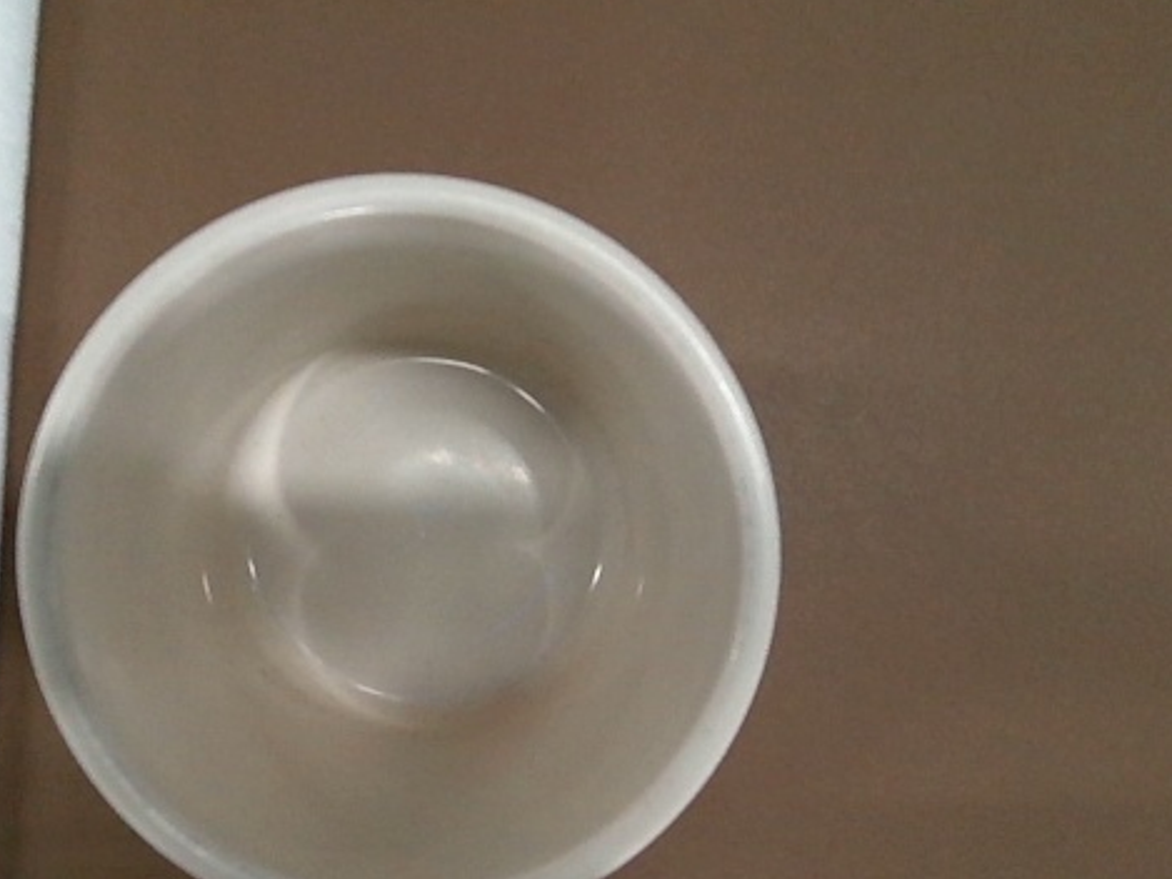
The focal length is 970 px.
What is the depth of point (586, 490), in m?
0.176
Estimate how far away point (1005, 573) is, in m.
0.207
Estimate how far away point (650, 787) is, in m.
0.125
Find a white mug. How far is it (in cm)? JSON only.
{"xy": [398, 523], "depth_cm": 17.7}
